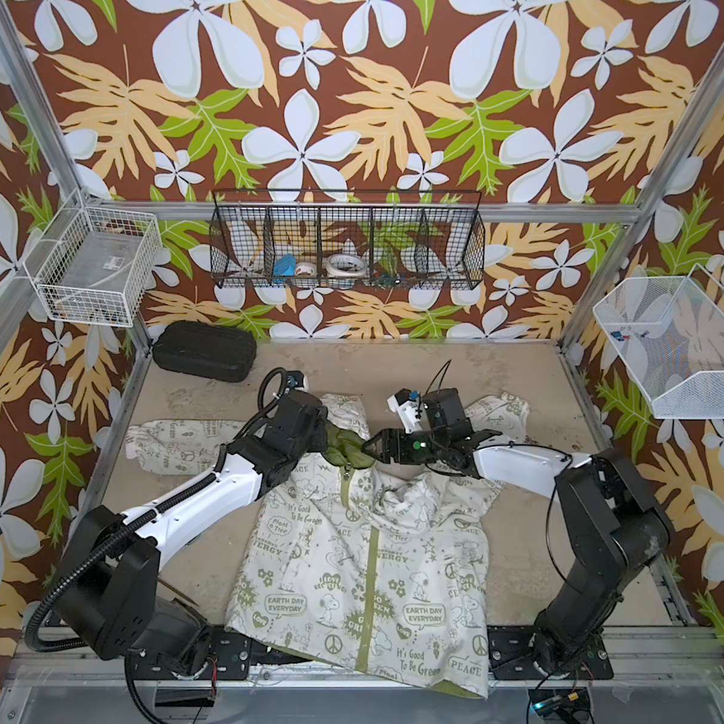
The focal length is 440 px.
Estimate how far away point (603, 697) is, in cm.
72.0
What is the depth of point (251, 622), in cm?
77.3
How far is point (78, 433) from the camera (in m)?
0.970
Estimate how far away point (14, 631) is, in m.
0.751
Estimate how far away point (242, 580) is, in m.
0.812
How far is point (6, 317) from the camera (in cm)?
69.7
